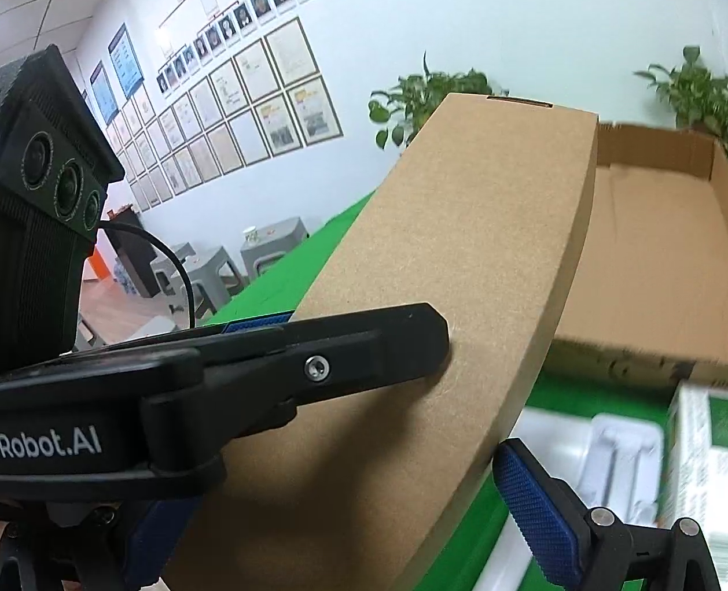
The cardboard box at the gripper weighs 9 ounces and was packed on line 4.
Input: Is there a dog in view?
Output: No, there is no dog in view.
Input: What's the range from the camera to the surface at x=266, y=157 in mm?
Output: 1920 millimetres
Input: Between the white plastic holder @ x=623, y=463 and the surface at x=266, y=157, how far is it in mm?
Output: 2108 millimetres
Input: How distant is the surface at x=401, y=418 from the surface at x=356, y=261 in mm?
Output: 61 millimetres
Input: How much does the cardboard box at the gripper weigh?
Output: It weighs 9 ounces.
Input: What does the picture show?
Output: A black robotic gripper is at a brown cardboard box above a cloth-covered table, with an open carton, plants and framed papers on a wall behind.
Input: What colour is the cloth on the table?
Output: Bright green
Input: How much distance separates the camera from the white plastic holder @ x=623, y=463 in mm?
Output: 177 millimetres
